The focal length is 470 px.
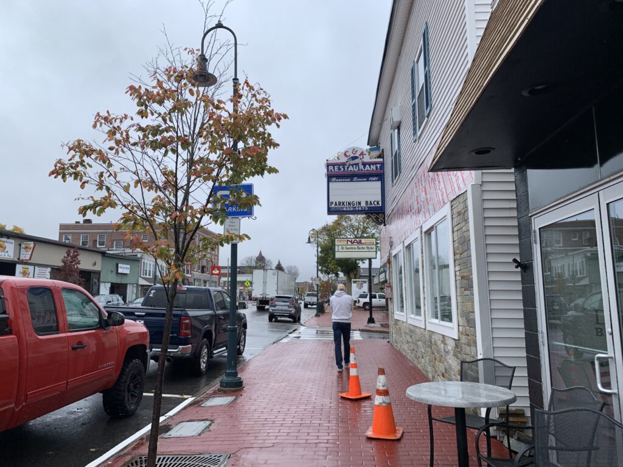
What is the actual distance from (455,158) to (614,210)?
1.83 metres

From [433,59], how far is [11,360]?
7.44 m

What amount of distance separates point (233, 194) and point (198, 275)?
238 ft

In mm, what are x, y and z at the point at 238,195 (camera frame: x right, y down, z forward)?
(-683, -354, 4336)

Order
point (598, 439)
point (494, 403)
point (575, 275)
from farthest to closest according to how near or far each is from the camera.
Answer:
point (575, 275) → point (494, 403) → point (598, 439)

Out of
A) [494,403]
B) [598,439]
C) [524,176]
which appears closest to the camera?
[598,439]

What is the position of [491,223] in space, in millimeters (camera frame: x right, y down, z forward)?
(2160, -120, 5574)

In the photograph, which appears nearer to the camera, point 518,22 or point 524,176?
point 518,22

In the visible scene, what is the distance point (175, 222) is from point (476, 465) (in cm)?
364

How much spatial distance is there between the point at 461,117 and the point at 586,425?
2.68 meters

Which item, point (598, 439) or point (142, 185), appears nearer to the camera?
point (598, 439)

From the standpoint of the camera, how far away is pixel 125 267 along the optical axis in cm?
4259

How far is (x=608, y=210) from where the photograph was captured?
3.49 meters

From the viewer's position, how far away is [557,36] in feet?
9.46

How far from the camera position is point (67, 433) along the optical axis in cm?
580

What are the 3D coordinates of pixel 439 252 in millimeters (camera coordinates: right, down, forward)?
(2110, 316, 7672)

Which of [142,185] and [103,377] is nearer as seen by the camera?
[142,185]

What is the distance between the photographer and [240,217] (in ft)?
27.0

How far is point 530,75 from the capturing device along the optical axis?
3381 millimetres

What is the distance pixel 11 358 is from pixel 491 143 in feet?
16.0

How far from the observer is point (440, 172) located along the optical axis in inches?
285

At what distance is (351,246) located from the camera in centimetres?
2472

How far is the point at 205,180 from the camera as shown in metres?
4.18
